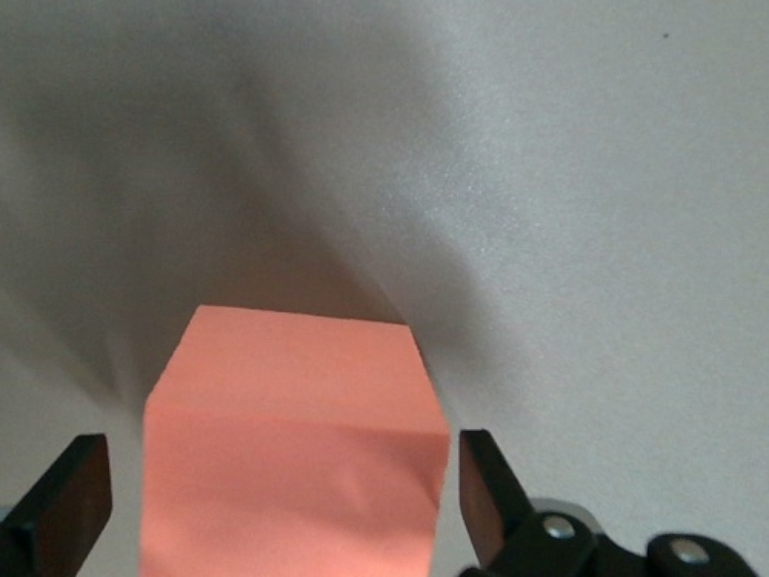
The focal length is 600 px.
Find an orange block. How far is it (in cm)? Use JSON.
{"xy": [288, 420], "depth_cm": 11.5}
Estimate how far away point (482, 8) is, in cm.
15.5
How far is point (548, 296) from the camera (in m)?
0.172
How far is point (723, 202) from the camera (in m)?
0.166
